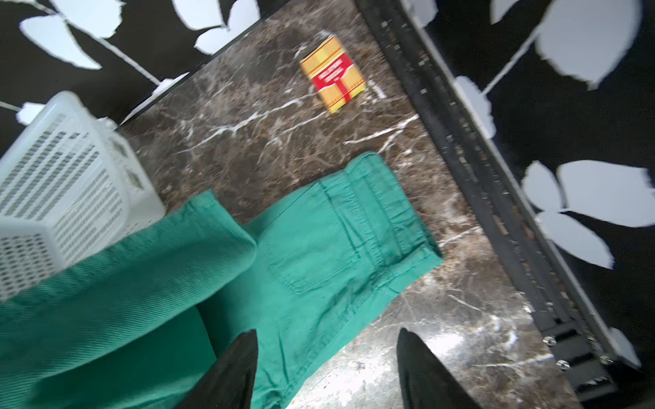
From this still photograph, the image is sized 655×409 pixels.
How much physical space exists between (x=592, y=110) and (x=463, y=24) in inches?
7.15

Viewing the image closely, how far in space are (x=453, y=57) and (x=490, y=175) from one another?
0.568 feet

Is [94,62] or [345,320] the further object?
[94,62]

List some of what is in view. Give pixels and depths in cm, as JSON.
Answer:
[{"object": "back pocket", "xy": [311, 247], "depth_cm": 35.9}]

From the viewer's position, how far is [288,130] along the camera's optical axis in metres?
0.40

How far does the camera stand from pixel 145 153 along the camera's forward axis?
0.48 metres

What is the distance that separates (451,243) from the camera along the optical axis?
320 millimetres

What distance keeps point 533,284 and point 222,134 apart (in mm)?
545

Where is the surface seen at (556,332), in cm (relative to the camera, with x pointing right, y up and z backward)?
(30.4, -15.2, -29.9)

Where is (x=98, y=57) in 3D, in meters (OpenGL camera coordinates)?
(-0.393, 0.245, -0.398)

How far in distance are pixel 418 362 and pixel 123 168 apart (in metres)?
0.52

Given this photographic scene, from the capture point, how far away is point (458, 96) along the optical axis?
0.34 m

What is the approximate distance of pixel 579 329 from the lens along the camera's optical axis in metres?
0.30

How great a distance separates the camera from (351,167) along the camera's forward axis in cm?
34.1

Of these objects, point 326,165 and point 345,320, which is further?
point 326,165

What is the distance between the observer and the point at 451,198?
1.065 feet

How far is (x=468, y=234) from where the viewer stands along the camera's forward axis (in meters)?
0.32

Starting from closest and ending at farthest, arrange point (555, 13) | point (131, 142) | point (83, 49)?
1. point (555, 13)
2. point (83, 49)
3. point (131, 142)
